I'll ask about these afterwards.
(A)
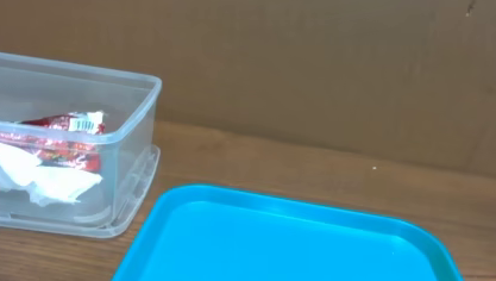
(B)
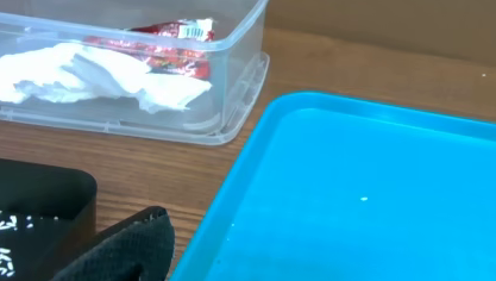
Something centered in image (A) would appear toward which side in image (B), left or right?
Right.
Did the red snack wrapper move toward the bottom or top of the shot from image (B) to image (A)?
Bottom.
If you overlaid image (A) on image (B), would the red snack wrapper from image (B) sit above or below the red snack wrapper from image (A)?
Above.
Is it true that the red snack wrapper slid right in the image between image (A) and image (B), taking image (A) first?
Yes.
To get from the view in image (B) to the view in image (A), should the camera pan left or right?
Right.
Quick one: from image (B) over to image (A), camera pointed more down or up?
Up.
